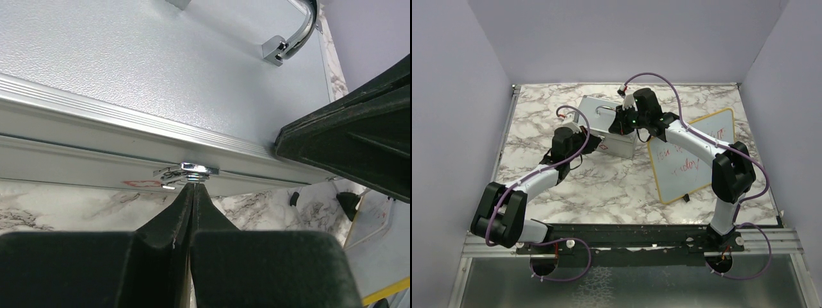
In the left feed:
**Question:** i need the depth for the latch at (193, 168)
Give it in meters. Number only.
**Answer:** 0.148

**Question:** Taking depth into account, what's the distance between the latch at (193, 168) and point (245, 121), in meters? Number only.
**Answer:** 0.041

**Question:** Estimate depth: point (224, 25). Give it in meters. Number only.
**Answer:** 0.153

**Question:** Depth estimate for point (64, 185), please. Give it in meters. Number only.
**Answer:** 0.218

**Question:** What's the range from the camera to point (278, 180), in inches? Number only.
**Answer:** 8.0

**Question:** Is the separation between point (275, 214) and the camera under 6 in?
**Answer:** nope

